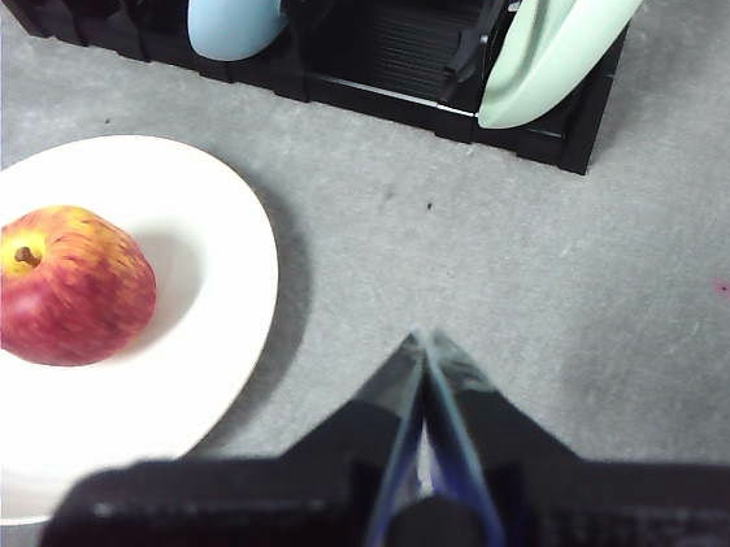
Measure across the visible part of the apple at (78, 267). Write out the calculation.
Physical span ≈ 7.1 cm
Edges: (78, 207), (78, 365)
Span in the image = 365 - 207 = 158 px
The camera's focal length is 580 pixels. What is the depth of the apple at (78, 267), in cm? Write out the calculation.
Distance = focal length * physical span / span in the image = 580 * 7.1 / 158 = 26.1 cm
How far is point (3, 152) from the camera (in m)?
0.37
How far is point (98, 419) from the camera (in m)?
0.28
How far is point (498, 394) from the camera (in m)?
0.10
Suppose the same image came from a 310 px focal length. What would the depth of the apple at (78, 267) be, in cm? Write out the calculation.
Distance = focal length * physical span / span in the image = 310 * 7.1 / 158 = 13.9 cm
